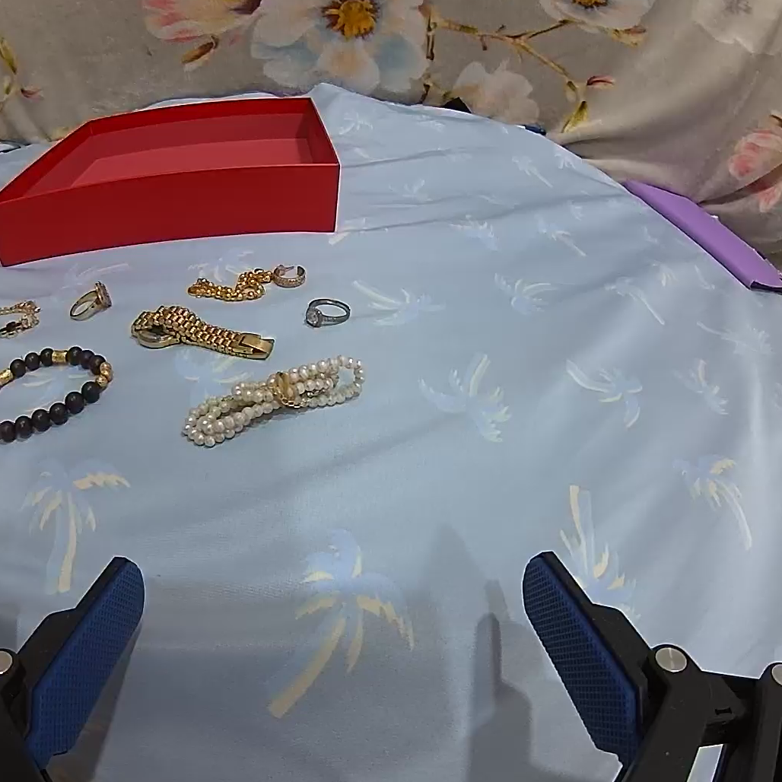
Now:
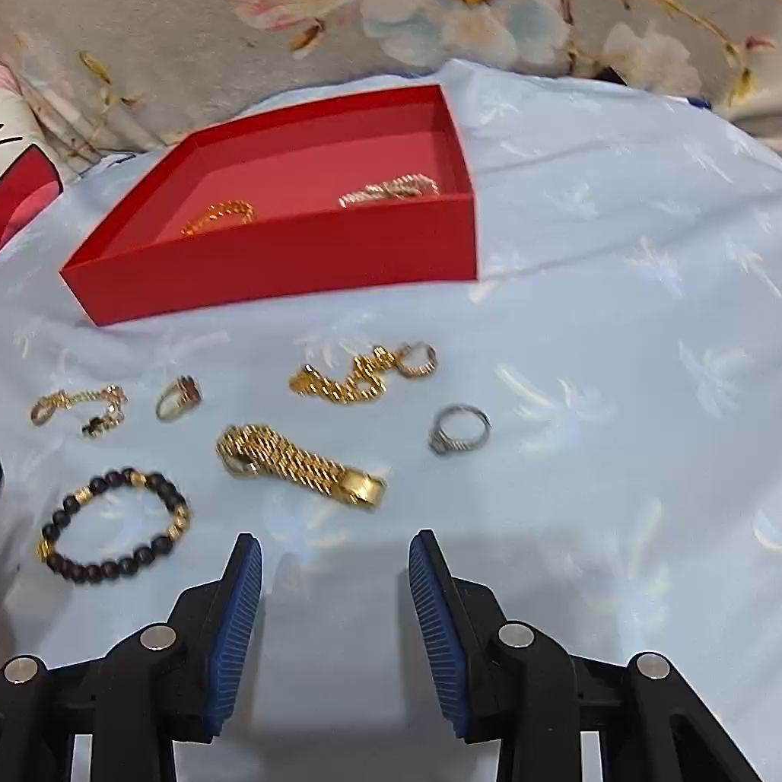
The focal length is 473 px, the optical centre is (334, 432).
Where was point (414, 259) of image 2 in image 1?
[287, 212]
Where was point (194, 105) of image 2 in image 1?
[85, 104]
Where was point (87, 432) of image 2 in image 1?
[3, 333]
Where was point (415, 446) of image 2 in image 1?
[294, 322]
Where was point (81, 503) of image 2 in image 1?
[2, 383]
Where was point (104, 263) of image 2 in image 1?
[26, 202]
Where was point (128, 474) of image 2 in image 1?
[48, 353]
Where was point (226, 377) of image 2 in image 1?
[131, 290]
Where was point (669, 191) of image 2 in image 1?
[494, 189]
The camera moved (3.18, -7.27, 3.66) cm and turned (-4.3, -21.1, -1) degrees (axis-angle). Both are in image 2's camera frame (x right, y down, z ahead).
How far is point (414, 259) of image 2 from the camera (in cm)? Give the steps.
Match in image 1: (287, 212)
Lens distortion: too large to triangulate
Estimated depth ≈ 21.5 cm
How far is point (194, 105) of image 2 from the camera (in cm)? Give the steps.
Match in image 1: (85, 104)
Lens distortion: too large to triangulate
Estimated depth ≈ 49.9 cm
